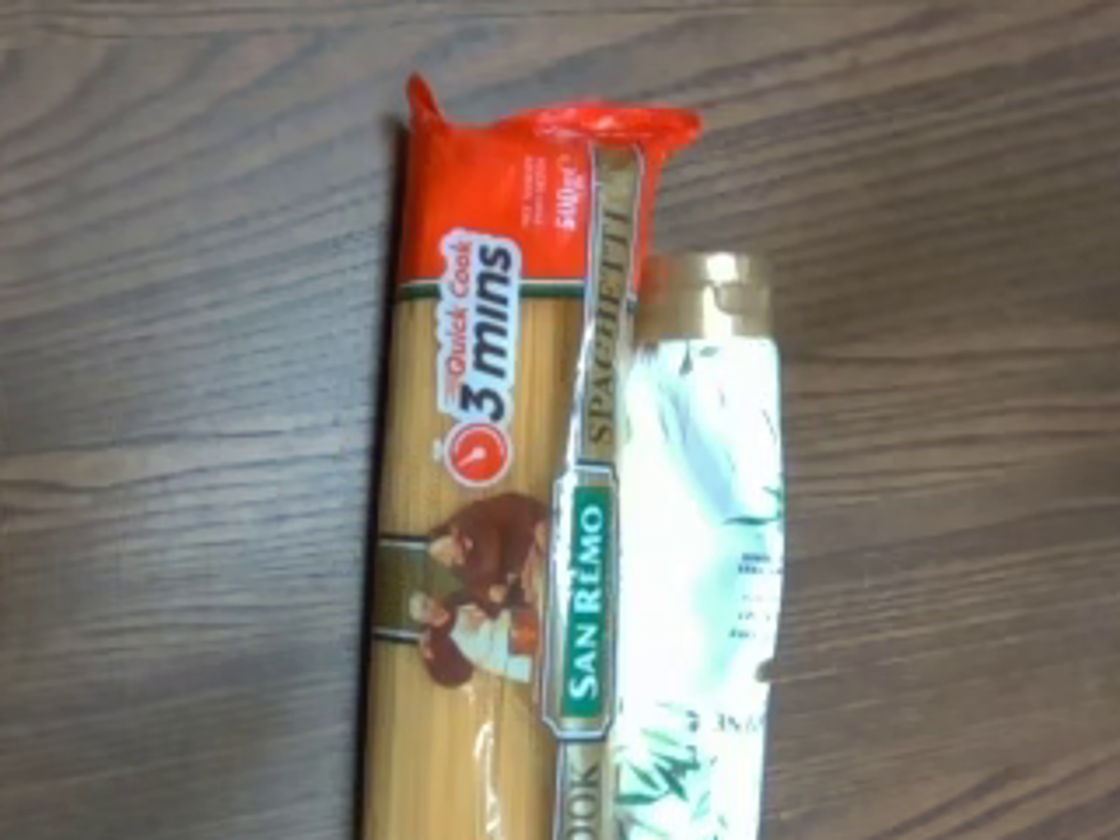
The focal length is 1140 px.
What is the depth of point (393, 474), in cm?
34.7
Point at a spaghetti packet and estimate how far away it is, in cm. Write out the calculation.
Pixel: (533, 183)
Endpoints: (374, 581), (615, 600)
Span in pixels = sqrt((615 - 374)**2 + (600 - 581)**2) = 242 px
True span ~ 7.2 cm
Depth = focal length * true span / span in pixels = 1140 * 7.2 / 242 = 33.9 cm
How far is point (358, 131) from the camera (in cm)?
36.4
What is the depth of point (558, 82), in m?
0.380
